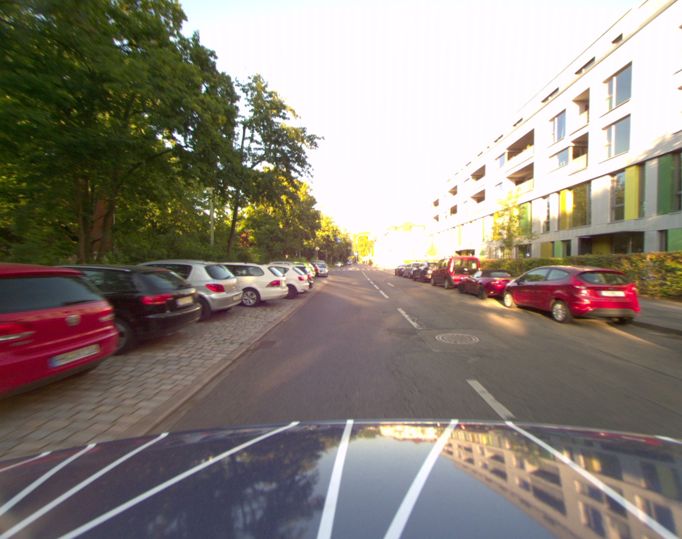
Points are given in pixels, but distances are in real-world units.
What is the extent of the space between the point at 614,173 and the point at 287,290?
20111mm

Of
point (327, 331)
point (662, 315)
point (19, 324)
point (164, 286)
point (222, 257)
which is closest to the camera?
point (19, 324)

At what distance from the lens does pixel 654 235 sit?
15.3m

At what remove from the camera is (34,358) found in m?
3.10

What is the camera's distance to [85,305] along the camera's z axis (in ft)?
12.5

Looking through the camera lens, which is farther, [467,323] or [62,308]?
[467,323]

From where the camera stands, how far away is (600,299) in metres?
6.95

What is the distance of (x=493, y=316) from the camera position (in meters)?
9.22

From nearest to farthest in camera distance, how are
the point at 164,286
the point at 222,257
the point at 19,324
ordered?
the point at 19,324 → the point at 164,286 → the point at 222,257

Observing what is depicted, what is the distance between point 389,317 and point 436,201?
172 feet

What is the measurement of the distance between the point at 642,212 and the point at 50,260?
2539cm

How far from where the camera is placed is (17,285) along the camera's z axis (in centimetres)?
330

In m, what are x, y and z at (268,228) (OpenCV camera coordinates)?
(-6.95, -3.97, 30.15)

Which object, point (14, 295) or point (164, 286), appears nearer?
point (14, 295)

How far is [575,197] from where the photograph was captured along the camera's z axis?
24.3 m

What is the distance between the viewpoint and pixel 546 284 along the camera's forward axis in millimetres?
8277

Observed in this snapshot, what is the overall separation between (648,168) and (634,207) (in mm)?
2032

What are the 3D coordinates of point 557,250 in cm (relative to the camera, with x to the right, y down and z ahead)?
(1637, -140, 2282)

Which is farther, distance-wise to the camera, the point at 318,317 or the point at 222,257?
the point at 222,257

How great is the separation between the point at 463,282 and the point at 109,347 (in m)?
13.6

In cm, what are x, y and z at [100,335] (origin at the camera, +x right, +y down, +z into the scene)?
(-296, 82, 392)

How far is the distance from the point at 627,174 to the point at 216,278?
21931 millimetres

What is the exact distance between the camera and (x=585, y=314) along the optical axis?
6994 millimetres
